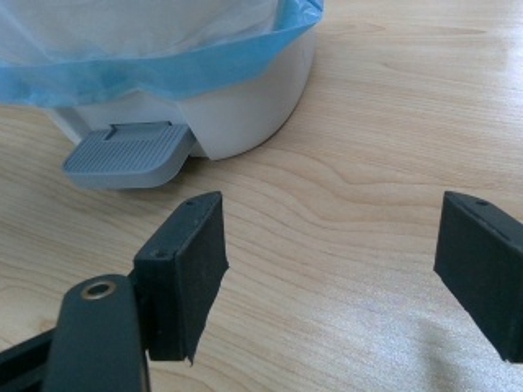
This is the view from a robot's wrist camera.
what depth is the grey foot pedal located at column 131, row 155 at 0.182m
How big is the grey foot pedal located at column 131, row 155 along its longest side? 0.068m
